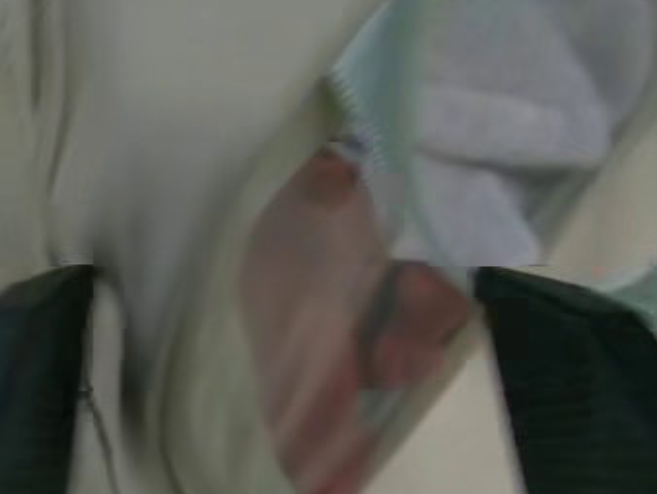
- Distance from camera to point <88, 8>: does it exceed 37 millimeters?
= yes
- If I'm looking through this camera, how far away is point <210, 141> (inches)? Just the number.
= 3.2
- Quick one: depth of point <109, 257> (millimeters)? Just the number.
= 94
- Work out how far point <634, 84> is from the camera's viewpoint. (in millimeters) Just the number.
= 225
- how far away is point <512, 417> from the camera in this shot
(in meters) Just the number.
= 0.097
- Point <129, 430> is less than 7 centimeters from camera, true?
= no
